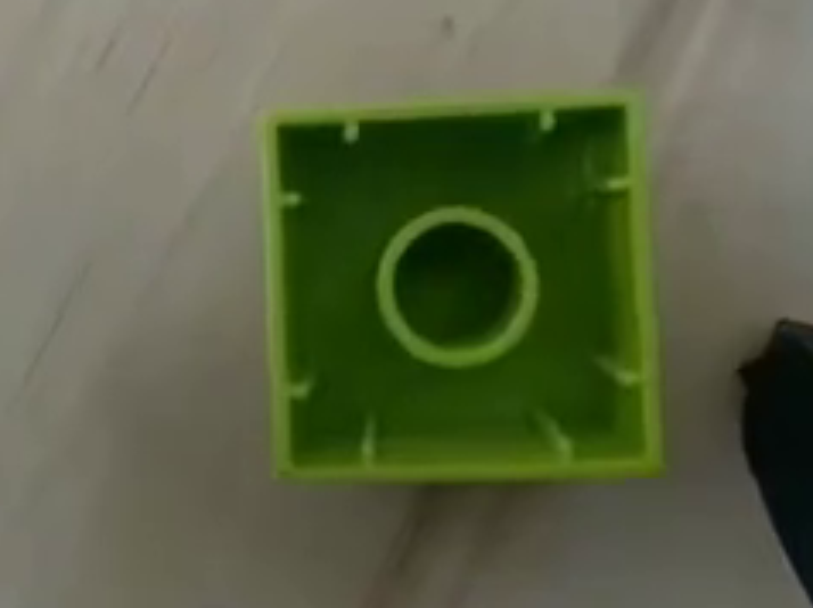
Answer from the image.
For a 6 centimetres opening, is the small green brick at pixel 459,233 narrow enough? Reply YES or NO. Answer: YES
